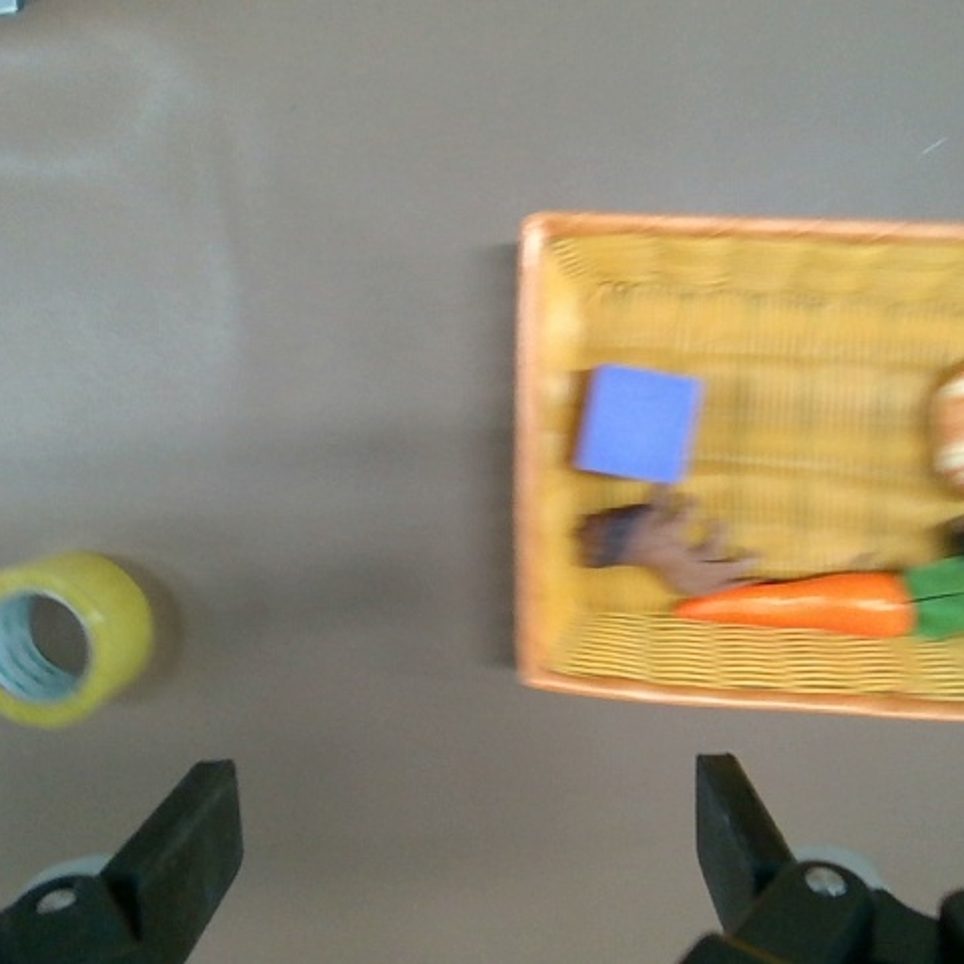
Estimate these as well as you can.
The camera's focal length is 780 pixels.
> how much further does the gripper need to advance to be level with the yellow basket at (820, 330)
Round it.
14 inches
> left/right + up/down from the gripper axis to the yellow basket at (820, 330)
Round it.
right 8 inches, then up 5 inches
